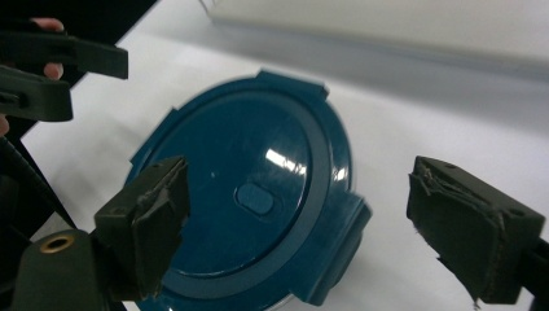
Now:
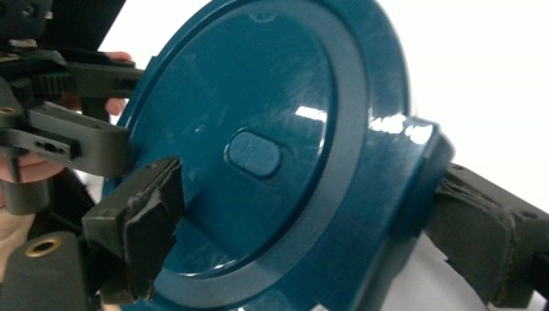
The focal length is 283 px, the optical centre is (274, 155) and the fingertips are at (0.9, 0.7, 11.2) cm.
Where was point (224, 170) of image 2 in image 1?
[230, 204]
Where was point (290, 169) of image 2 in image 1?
[279, 211]
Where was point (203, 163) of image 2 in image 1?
[216, 199]
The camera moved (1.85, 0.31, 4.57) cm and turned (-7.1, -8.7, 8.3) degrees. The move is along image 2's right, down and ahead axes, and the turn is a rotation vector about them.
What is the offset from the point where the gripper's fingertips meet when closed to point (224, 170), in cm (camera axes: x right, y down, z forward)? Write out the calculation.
Same point in image 1: (230, 204)
Lens distortion: small
With the camera's turn undone = (230, 204) rotated by (7.1, 8.7, -8.3) degrees = (278, 171)
Disparity in x = 278 - 224 = 54 px
Pixels from centre = 278 - 274 = 4 px
Depth = (focal length * move right - pixels from centre * move ahead) / disparity = (283 * 1.85 - 4 * 4.57) / 54 = (523.55 - 18.28) / 54 = 505.27 / 54 = 9.4 cm
Right of the camera = (x - centre x) * depth / focal length = (224 - 274) * 9.4 / 283 = -1.7 cm
Down from the camera = (y - centre y) * depth / focal length = (170 - 155) * 9.4 / 283 = 0.5 cm
Offset = (right, down, depth) - fingertips = (-1.7, 0.5, 9.4) - (0.9, 0.7, 11.2) = (-2.6, -0.2, -1.8) cm
Between the fingers? maybe
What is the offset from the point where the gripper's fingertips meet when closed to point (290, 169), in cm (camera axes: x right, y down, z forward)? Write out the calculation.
Same point in image 1: (279, 211)
Lens distortion: small
With the camera's turn undone = (279, 211) rotated by (7.1, 8.7, -8.3) degrees = (327, 171)
Disparity in x = 327 - 290 = 37 px
Pixels from centre = 327 - 274 = 53 px
Depth = (focal length * move right - pixels from centre * move ahead) / disparity = (283 * 1.85 - 53 * 4.57) / 37 = (523.55 - 242.21) / 37 = 281.34 / 37 = 7.6 cm
Right of the camera = (x - centre x) * depth / focal length = (290 - 274) * 7.6 / 283 = 0.4 cm
Down from the camera = (y - centre y) * depth / focal length = (169 - 155) * 7.6 / 283 = 0.4 cm
Offset = (right, down, depth) - fingertips = (0.4, 0.4, 7.6) - (0.9, 0.7, 11.2) = (-0.5, -0.3, -3.6) cm
Between the fingers? maybe
